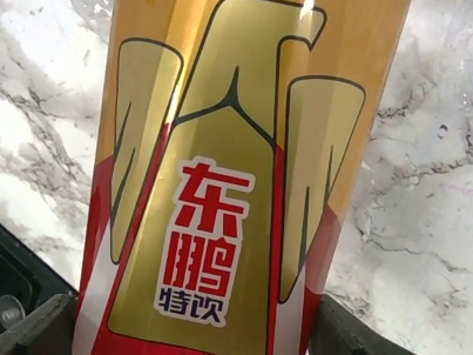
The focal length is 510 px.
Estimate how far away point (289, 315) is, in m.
0.118
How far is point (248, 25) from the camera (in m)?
0.092
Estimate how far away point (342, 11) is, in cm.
9.2
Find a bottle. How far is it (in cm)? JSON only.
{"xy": [254, 39], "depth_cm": 9.2}
